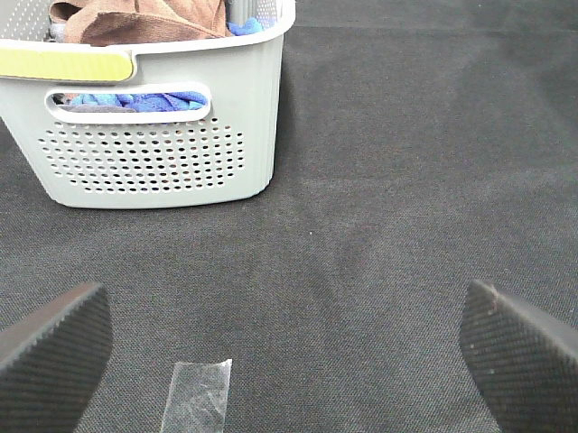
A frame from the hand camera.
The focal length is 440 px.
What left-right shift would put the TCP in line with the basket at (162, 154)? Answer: Left: 4.1 in
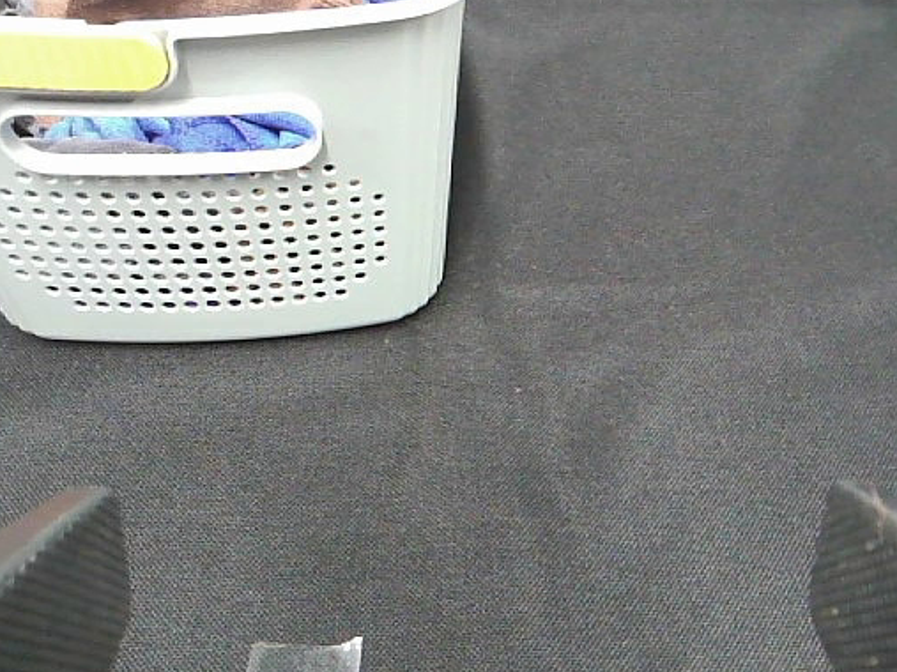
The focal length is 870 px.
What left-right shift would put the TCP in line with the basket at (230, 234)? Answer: Left: 4.1 in
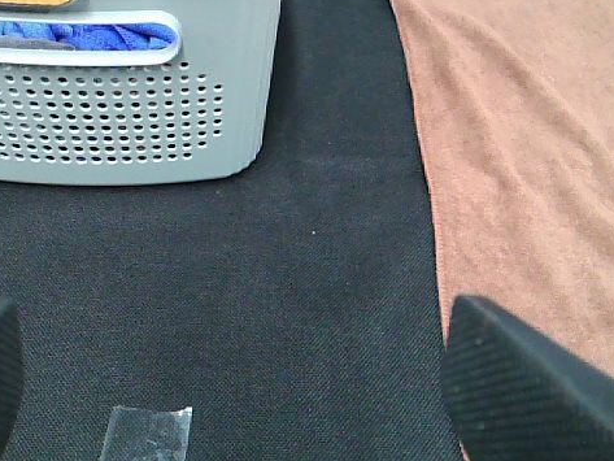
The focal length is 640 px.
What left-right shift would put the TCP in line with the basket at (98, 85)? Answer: Left: 3.0 in
